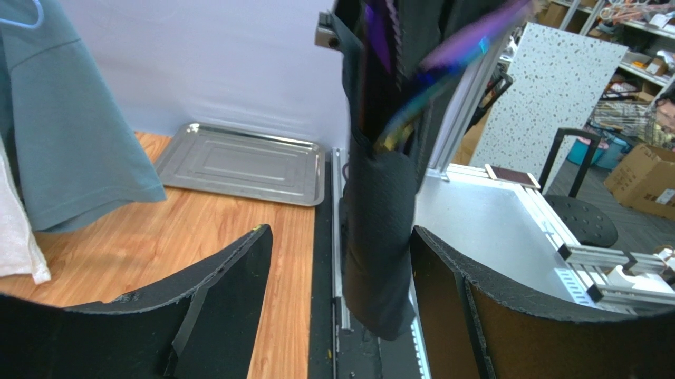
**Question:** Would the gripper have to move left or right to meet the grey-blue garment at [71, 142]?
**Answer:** The answer is left.

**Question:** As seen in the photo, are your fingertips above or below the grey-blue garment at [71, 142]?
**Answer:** In the photo, the fingertips are below the grey-blue garment at [71, 142].

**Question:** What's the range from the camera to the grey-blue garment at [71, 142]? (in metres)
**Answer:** It's roughly 0.387 m from the lens.

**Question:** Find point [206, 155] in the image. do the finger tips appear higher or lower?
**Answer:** The finger tips are lower in the image.

